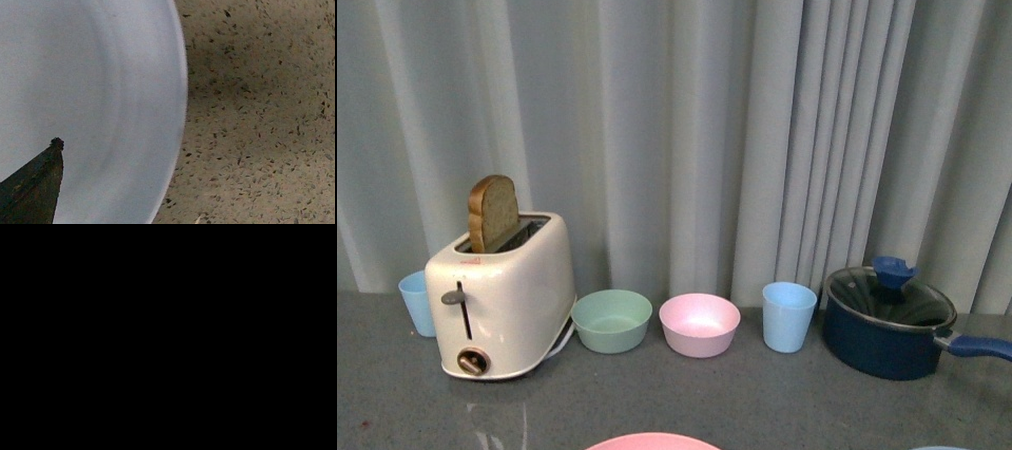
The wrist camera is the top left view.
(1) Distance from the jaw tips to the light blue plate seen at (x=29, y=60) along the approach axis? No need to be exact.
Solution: 0.05 metres
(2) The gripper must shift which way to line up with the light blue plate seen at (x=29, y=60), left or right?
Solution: left
